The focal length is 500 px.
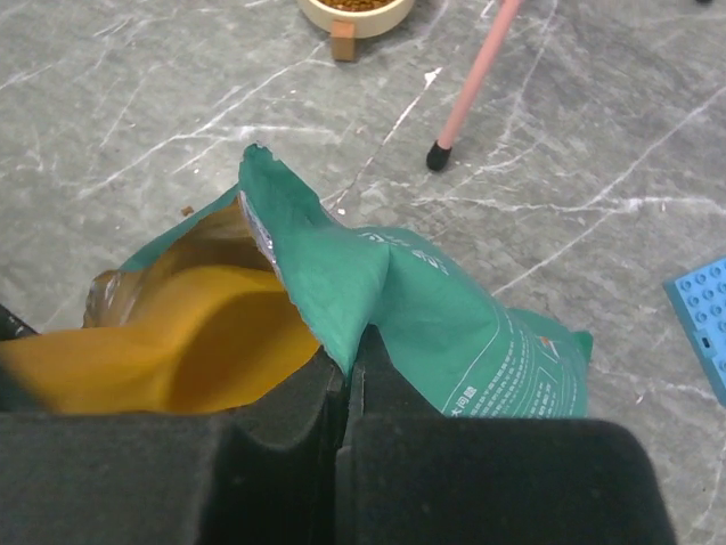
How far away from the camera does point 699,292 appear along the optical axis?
0.447 metres

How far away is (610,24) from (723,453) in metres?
0.433

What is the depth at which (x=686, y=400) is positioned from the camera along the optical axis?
1.491 ft

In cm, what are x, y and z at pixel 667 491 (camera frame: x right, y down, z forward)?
(28.0, 20.2, 44.5)

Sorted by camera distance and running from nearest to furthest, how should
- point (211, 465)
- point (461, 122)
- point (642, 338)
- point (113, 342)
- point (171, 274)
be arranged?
point (211, 465) → point (113, 342) → point (171, 274) → point (461, 122) → point (642, 338)

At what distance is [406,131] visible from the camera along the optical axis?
0.478m

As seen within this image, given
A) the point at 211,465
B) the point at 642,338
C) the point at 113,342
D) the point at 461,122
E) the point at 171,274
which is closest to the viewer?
the point at 211,465

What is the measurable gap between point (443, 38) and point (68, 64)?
36.8 cm

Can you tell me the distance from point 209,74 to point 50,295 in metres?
0.255

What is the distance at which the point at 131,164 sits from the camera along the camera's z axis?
47.1cm

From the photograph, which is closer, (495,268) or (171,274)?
(171,274)

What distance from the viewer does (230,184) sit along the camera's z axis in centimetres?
47.0

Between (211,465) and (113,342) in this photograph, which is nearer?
(211,465)

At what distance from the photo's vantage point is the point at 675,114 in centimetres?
48.5

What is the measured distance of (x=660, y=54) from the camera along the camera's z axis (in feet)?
1.613

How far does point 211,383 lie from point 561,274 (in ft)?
1.237

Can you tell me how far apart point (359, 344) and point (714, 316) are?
0.460 metres

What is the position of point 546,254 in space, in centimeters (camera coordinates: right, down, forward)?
(17.5, -1.7, 46.7)

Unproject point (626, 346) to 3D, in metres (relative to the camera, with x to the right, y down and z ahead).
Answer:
(0.249, 0.069, 0.459)

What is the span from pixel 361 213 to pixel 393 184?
0.042 metres

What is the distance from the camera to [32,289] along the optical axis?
45.7cm

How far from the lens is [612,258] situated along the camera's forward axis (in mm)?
468

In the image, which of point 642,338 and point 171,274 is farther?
point 642,338
